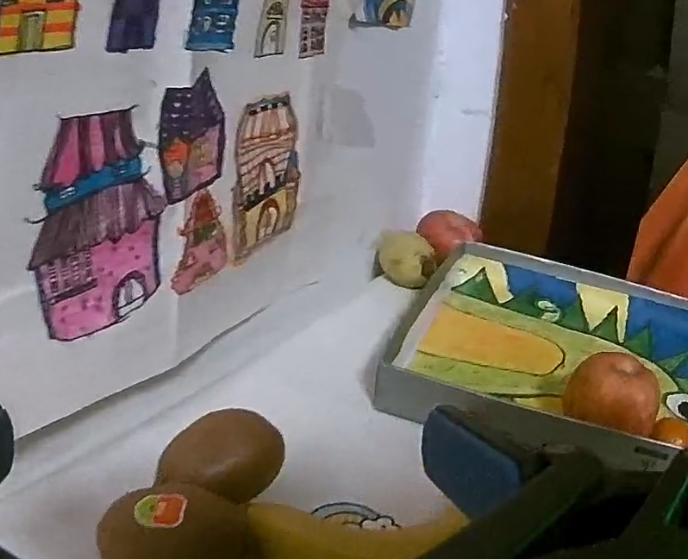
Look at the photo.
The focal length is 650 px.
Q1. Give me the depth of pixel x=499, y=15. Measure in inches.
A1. around 23.8 inches

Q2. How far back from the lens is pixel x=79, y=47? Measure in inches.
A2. around 9.8 inches

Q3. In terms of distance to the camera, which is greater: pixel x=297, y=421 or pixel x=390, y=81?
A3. pixel x=390, y=81

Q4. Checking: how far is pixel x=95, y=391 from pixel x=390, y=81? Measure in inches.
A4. around 14.8 inches

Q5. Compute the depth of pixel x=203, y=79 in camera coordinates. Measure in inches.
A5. around 12.8 inches

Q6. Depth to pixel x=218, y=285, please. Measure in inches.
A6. around 15.2 inches

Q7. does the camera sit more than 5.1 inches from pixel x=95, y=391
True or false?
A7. true

